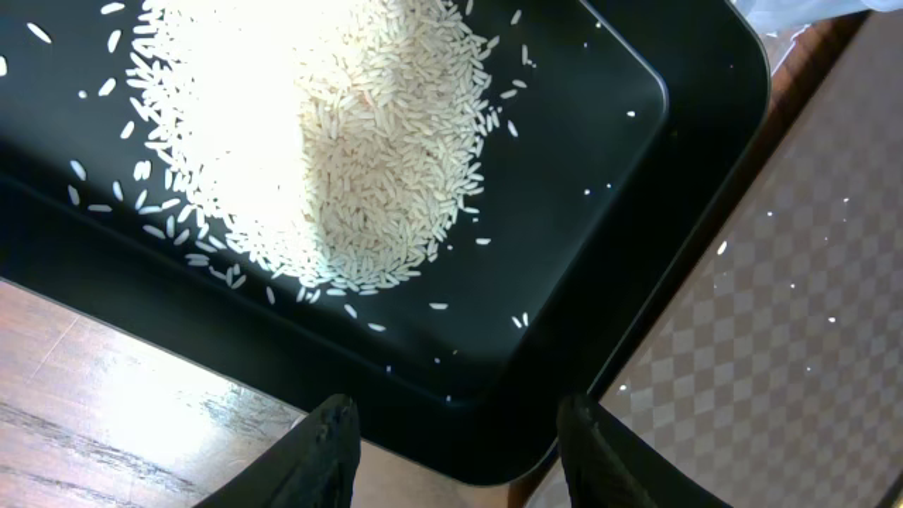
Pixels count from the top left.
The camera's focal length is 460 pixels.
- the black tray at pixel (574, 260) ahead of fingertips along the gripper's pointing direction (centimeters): 10.8
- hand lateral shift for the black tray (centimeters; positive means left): -5.3
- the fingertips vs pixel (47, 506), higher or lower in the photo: higher
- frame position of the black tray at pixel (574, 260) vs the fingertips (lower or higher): higher
